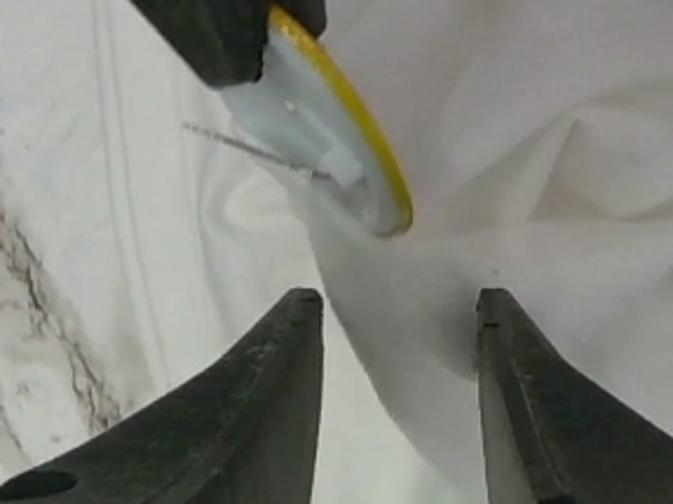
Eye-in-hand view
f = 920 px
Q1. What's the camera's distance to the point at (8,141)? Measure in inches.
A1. 11.1

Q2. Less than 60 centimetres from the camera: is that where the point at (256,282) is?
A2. Yes.

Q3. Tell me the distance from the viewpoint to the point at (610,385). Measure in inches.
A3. 8.0

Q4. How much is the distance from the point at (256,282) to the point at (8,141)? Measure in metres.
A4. 0.091

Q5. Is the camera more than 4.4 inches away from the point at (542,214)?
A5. Yes.

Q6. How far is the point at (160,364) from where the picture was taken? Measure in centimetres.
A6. 26.7

